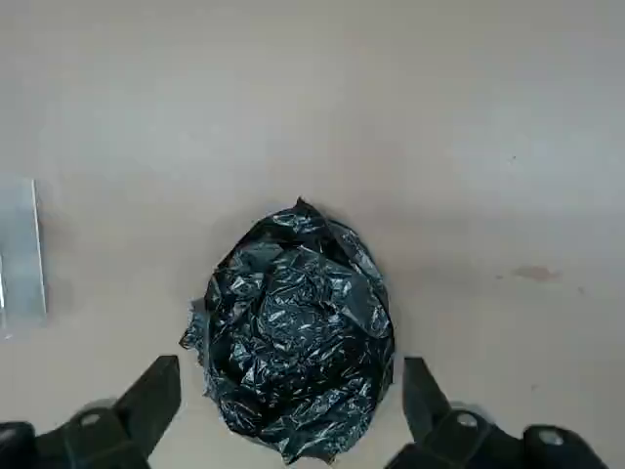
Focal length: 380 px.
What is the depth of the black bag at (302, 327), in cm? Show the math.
Physical size ≈ 36.0 cm
Opposite edges: (240, 433), (357, 236)
Size in the image = sqrt((357 - 240)^2 + (433 - 236)^2) = 229 px
Depth = focal length * physical size / size in the image = 380 * 36.0 / 229 = 59.7 cm
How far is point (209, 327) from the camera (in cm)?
56.9
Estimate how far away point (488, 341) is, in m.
0.64
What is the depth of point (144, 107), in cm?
57.0
